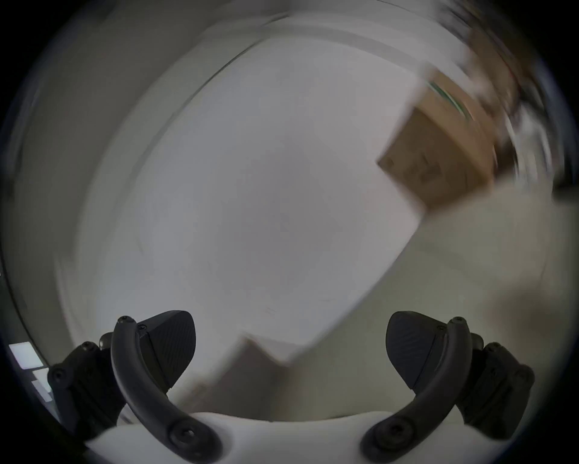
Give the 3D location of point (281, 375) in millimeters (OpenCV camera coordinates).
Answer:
(-48, 856, 802)

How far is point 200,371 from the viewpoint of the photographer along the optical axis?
1155 mm

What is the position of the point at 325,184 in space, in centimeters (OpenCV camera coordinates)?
(23.8, -32.2, 110.7)

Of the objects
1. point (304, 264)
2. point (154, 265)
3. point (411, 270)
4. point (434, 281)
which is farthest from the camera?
point (154, 265)

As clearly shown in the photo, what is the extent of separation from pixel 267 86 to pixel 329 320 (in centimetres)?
201.8

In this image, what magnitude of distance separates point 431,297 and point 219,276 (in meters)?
1.277

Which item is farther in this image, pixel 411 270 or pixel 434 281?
pixel 411 270

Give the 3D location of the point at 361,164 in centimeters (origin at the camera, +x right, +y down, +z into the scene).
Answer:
(50.2, -47.6, 107.7)

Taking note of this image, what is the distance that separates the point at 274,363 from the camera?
102.3cm

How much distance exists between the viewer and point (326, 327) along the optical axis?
1010mm

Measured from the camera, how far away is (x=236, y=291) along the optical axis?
1155 mm

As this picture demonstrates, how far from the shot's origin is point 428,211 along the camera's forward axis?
35.08 inches

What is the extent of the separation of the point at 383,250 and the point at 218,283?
1196 mm

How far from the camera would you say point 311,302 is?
1086 millimetres

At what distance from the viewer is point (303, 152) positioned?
1.133m

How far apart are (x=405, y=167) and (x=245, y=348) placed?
1.539m

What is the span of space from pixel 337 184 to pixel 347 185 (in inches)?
2.62

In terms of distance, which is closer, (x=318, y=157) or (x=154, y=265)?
(x=318, y=157)

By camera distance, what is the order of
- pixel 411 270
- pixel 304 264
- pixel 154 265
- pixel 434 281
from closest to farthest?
pixel 434 281, pixel 411 270, pixel 304 264, pixel 154 265

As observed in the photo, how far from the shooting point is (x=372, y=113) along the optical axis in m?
1.064

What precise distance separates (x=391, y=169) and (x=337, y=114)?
61.5 cm

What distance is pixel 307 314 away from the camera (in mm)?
1085

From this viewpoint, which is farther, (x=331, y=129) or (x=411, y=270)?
(x=331, y=129)
